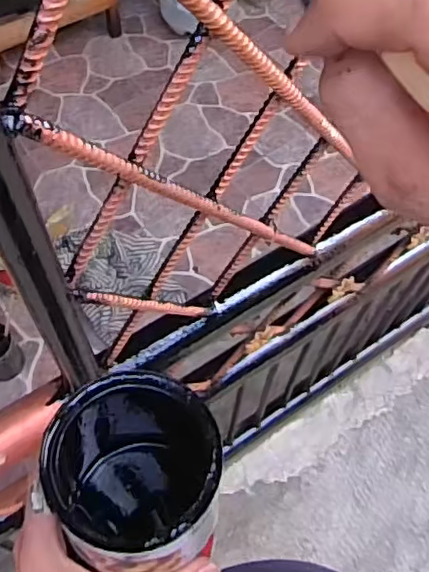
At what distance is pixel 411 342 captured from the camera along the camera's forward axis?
1477 mm

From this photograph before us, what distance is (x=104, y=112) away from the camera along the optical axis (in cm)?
170.6

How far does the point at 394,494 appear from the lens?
1.443 meters

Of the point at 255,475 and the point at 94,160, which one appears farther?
the point at 255,475

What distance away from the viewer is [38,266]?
0.358 meters

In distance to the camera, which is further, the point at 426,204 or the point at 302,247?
the point at 302,247

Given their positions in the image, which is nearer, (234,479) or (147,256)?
(234,479)

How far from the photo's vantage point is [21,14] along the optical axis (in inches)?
62.43

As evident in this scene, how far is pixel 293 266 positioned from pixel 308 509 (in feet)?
3.046

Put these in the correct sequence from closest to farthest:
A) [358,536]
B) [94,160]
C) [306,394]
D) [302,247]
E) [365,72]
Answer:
[365,72]
[94,160]
[302,247]
[306,394]
[358,536]

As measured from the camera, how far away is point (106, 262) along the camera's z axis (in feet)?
4.724

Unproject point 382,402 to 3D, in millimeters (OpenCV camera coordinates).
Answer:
(382, 262, 1461)

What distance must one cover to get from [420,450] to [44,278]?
1.292 m

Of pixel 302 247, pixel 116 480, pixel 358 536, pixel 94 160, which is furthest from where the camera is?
pixel 358 536

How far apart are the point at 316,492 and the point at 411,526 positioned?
0.744 feet

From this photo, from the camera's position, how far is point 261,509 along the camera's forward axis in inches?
53.79

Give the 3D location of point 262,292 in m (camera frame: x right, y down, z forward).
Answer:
(0.048, 0.005, 0.624)

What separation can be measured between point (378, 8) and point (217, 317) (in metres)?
0.484

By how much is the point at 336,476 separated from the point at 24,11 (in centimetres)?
146.1

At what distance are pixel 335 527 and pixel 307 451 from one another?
168 millimetres

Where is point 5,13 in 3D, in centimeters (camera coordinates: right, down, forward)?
(-57.8, -75.5, 154.8)

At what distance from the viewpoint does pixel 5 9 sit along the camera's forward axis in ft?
5.069

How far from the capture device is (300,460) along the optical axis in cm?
140.0
